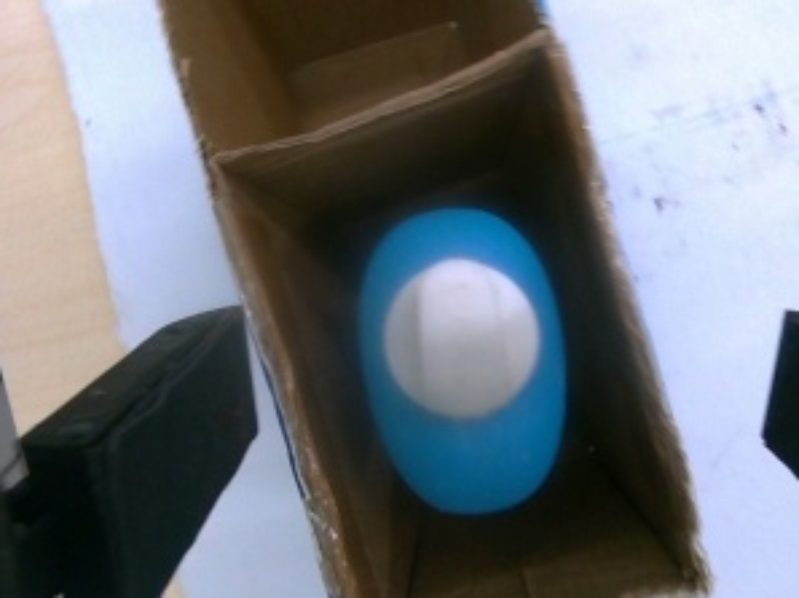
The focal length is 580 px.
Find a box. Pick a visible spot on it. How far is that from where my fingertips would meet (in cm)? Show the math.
Where the fingertips would meet: pixel (504, 327), depth ≈ 11.2 cm
Box: pixel (282, 178), depth ≈ 18.0 cm
Forward = object depth − fingertip depth = 18.0 − 11.2 = 6.8 cm
Right of the fingertips ≈ -6.2 cm
Down from the fingertips ≈ -4.2 cm
Straight-line distance = √(forward² + right² + down²) = √(6.8² + (-6.2)² + (-4.2)²) = 10.1 cm
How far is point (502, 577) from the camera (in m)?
0.177
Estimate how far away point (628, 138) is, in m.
0.317
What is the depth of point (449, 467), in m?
0.140
